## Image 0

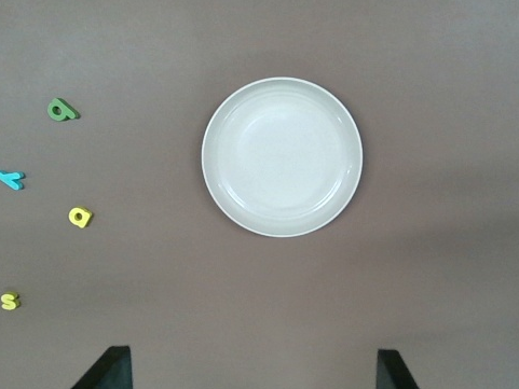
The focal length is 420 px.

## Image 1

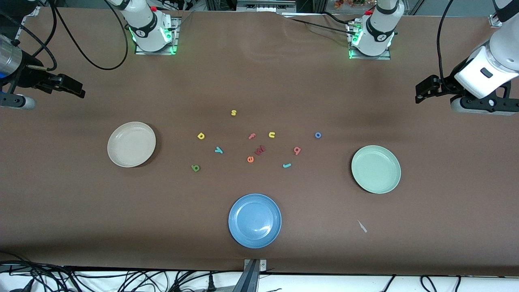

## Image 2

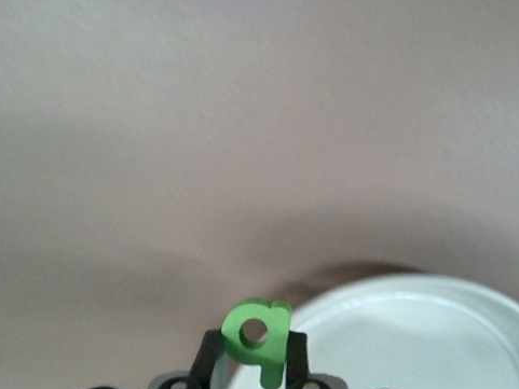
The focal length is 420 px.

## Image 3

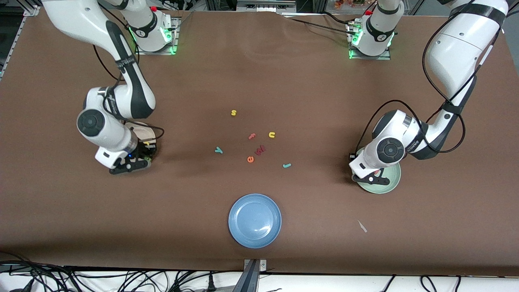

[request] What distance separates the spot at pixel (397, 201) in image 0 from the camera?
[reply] 54.0 centimeters from the camera.
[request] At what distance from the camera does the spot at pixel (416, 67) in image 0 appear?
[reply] Roughly 50.1 centimeters.
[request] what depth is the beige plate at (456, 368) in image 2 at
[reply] About 22.1 centimeters from the camera.
